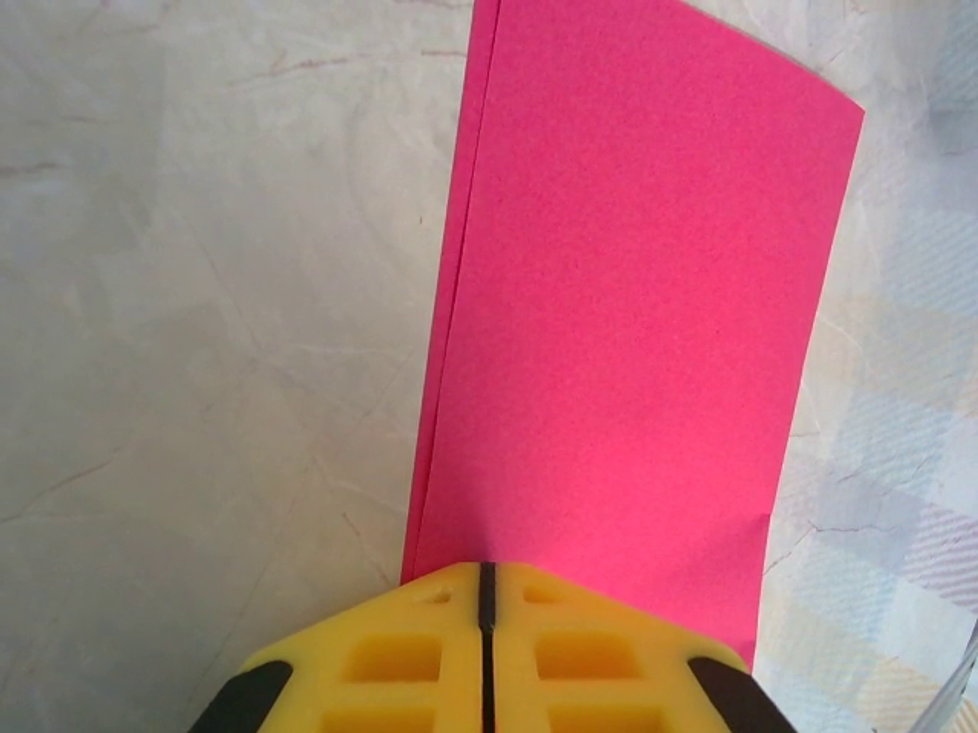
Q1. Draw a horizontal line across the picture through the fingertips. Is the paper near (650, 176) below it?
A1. No.

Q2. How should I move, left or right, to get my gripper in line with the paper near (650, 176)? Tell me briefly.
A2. Should be right.

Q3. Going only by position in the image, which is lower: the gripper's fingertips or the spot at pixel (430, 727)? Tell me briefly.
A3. In the image, the spot at pixel (430, 727) appears lower than the gripper's fingertips.

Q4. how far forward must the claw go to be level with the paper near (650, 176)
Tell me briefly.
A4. 0.025m in the pointing direction.

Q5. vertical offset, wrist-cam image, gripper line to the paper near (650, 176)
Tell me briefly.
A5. I'd say 0.059m up.

